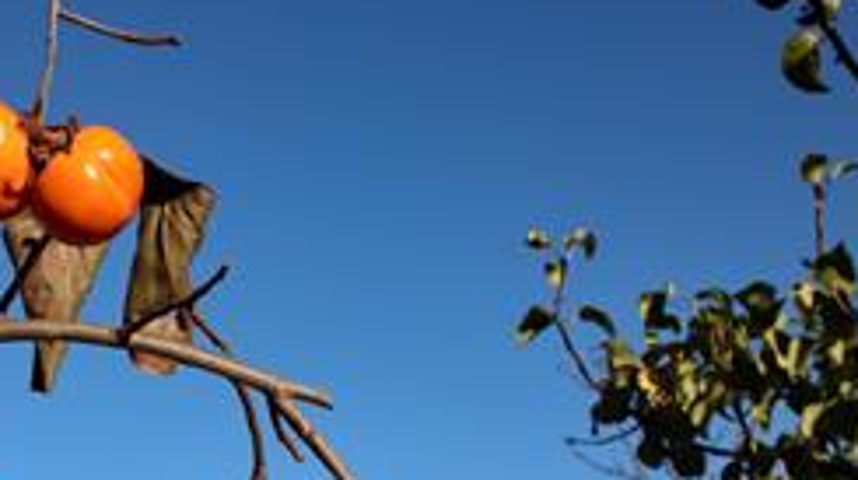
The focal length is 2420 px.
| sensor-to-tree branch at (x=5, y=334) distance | 1.06 meters |
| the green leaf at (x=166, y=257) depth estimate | 1.21 meters |
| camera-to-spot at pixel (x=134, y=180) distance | 1.22 meters |
